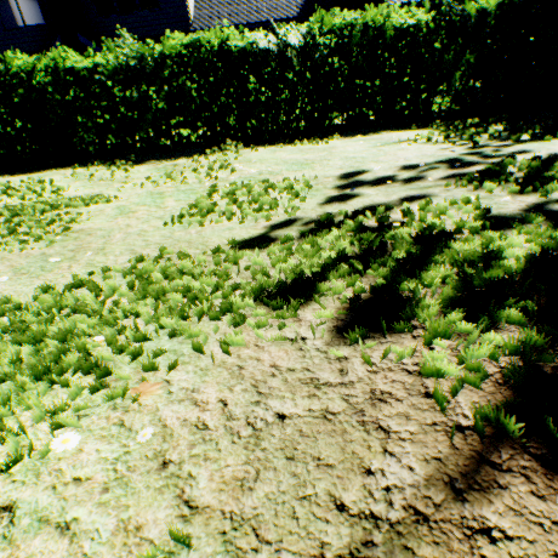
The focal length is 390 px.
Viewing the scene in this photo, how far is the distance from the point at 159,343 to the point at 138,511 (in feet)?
3.52

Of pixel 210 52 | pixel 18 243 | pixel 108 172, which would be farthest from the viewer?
pixel 210 52

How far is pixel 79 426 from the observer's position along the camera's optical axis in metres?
1.64

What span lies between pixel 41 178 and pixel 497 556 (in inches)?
371

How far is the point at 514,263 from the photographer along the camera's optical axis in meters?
2.19

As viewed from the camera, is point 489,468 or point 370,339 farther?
point 370,339

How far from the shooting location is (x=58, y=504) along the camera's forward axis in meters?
1.30

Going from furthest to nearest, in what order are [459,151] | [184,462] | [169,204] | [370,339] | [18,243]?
[459,151] → [169,204] → [18,243] → [370,339] → [184,462]

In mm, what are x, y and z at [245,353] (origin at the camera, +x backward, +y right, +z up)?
(-1966, -167, -388)

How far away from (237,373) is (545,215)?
8.54 feet

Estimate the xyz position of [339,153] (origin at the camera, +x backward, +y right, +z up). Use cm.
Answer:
(-673, 103, 207)

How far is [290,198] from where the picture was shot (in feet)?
14.9

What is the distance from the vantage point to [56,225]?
16.6 ft

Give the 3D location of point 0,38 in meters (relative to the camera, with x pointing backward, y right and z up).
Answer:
(-18.66, -11.97, 10.27)

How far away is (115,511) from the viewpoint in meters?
1.23

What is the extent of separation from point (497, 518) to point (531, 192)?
3.25m

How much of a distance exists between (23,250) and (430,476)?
4683 millimetres

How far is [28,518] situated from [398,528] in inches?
47.4

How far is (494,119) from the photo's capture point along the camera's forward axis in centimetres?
792

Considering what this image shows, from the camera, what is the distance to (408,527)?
103 centimetres

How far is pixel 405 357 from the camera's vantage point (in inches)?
68.2

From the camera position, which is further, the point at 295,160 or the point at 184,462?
the point at 295,160

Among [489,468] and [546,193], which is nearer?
[489,468]
